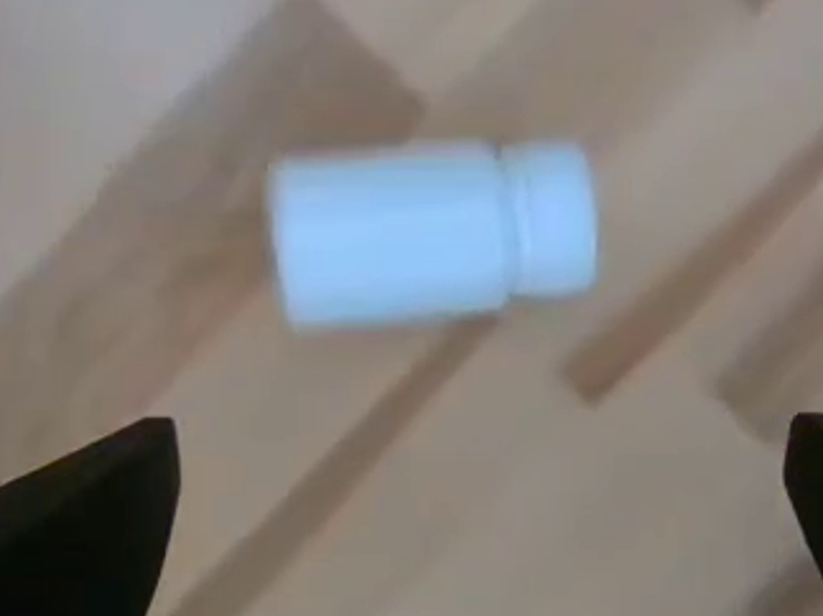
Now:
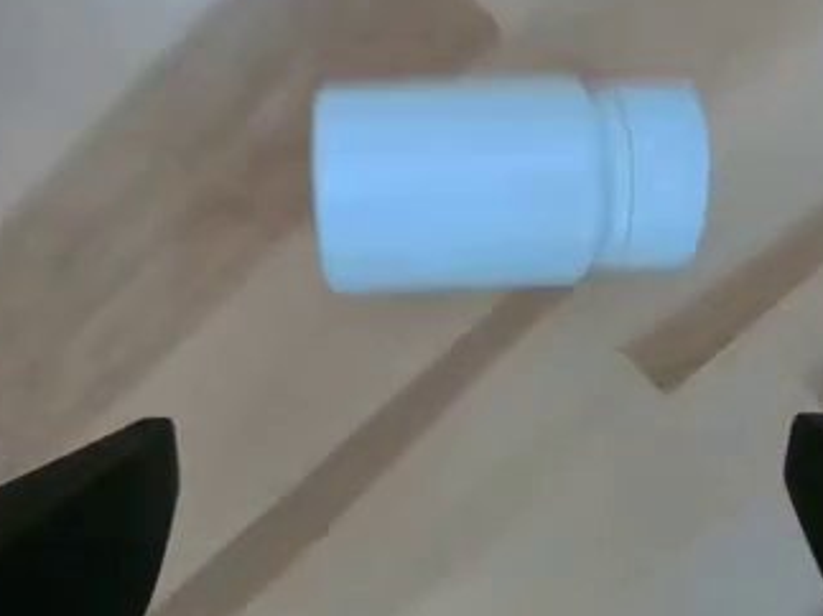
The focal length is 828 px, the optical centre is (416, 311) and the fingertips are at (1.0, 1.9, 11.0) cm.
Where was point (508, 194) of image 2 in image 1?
[434, 240]
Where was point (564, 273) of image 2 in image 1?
[487, 303]
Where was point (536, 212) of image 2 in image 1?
[457, 253]
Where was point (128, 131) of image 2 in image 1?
[118, 208]
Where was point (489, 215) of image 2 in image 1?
[421, 257]
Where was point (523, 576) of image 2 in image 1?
[487, 573]
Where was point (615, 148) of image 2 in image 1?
[518, 200]
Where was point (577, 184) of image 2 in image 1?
[490, 229]
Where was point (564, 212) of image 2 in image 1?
[481, 252]
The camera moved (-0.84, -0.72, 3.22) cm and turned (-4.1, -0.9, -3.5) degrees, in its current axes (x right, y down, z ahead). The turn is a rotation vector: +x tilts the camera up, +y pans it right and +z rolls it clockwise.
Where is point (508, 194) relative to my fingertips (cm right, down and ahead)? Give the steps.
Same point in image 1: (434, 240)
Lens distortion: small
Without the rotation = (434, 240) rotated by (4.1, 0.9, 3.5) degrees = (453, 181)
Parallax in x = 453 - 508 = -55 px
Pixels from centre = 453 - 416 = 37 px
Depth = (focal length * move right - pixels from centre * move ahead) / parallax = (828 * (-0.84) - 37 * 3.22) / (-55) = (-695.52 - 119.14) / (-55) = -814.66 / (-55) = 14.8 cm
Right of the camera = (x - centre x) * depth / focal length = (508 - 416) * 14.8 / 828 = 1.6 cm
Down from the camera = (y - centre y) * depth / focal length = (194 - 311) * 14.8 / 828 = -2.1 cm
Offset = (right, down, depth) - fingertips = (1.6, -2.1, 14.8) - (1.0, 1.9, 11.0) = (0.6, -4.0, 3.8) cm
Between the fingers? no
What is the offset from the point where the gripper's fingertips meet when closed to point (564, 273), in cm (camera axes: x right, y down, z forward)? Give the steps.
Same point in image 1: (487, 303)
Lens distortion: small
Without the rotation = (487, 303) rotated by (4.1, 0.9, 3.5) degrees = (503, 248)
Parallax in x = 503 - 564 = -61 px
Pixels from centre = 503 - 416 = 87 px
Depth = (focal length * move right - pixels from centre * move ahead) / parallax = (828 * (-0.84) - 87 * 3.22) / (-61) = (-695.52 - 280.14) / (-61) = -975.66 / (-61) = 16.0 cm
Right of the camera = (x - centre x) * depth / focal length = (564 - 416) * 16.0 / 828 = 2.9 cm
Down from the camera = (y - centre y) * depth / focal length = (273 - 311) * 16.0 / 828 = -0.7 cm
Offset = (right, down, depth) - fingertips = (2.9, -0.7, 16.0) - (1.0, 1.9, 11.0) = (1.9, -2.6, 5.0) cm
Between the fingers? no
